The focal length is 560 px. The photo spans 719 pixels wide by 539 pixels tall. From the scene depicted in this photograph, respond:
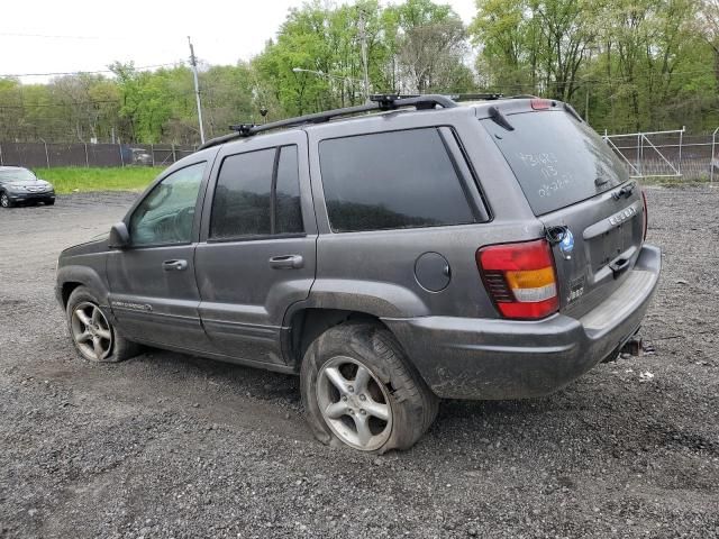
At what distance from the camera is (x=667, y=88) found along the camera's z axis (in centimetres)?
4697

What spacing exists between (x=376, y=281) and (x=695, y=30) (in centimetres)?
4882

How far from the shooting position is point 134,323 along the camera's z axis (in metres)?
4.33

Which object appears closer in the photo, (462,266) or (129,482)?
(462,266)

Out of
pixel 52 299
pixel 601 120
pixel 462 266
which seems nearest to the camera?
pixel 462 266

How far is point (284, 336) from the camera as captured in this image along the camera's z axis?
128 inches

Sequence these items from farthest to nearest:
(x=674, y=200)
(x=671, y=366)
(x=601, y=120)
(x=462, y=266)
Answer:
1. (x=601, y=120)
2. (x=674, y=200)
3. (x=671, y=366)
4. (x=462, y=266)

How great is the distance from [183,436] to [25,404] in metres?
1.48

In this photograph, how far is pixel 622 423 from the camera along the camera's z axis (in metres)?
3.22

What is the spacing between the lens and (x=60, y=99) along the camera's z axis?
214 feet

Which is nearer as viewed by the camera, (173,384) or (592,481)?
(592,481)

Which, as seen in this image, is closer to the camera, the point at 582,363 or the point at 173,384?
the point at 582,363

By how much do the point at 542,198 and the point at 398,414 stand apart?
129 centimetres

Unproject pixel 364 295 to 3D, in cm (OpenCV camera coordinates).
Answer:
(3, 13, 281)

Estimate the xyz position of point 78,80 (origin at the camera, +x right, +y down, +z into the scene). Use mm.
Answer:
(-33513, -22543, 66750)

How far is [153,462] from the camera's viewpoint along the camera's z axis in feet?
10.4

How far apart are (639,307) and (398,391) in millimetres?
1414

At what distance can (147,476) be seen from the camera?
9.95 ft

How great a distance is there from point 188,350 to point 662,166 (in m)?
22.2

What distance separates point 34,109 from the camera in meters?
63.4

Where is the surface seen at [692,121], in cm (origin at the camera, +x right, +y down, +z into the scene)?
(2617, -1161, 4403)

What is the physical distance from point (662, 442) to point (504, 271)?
145 cm

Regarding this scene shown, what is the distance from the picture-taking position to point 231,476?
2980 mm
